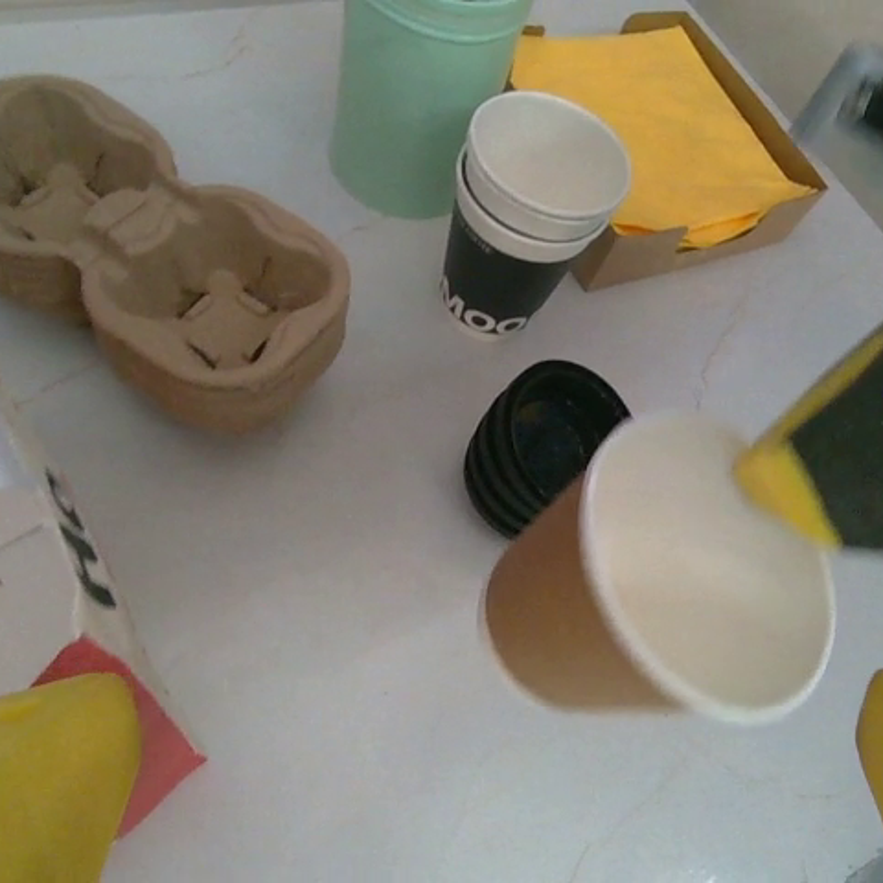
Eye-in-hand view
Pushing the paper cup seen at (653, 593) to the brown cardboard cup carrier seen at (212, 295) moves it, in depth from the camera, farther
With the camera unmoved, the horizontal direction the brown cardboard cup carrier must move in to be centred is right.
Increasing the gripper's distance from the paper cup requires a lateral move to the left.
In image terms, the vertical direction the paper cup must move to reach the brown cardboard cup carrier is up.
